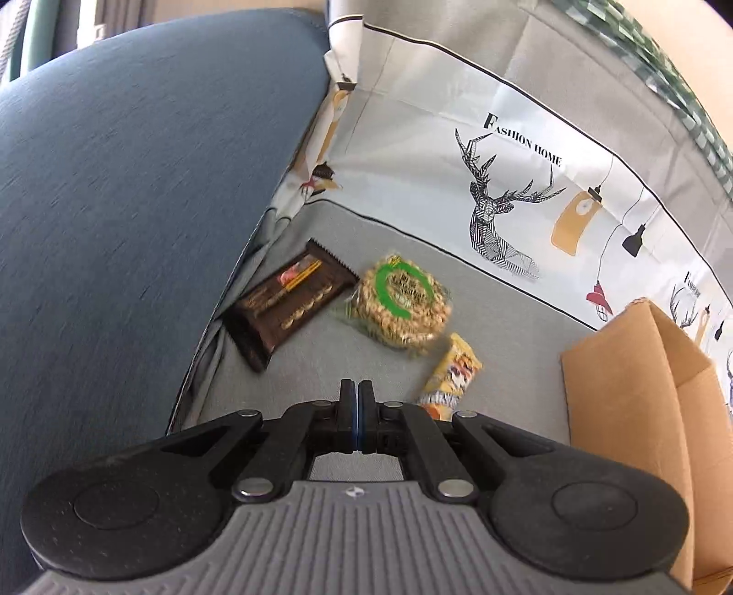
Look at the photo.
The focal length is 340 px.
(1) Which one is farther, camera-wise: the white deer-print cover or the yellow snack bar located at <451, 377>?
Solution: white deer-print cover
(2) the brown chocolate bar located at <290, 301> vs the blue armrest, which is further away
Solution: brown chocolate bar
(3) What gripper opening do I need for the brown chocolate bar located at <290, 301> in inches?
Solution: 1.9
(4) Estimate depth: the open cardboard box. [inches]
Solution: 8.5
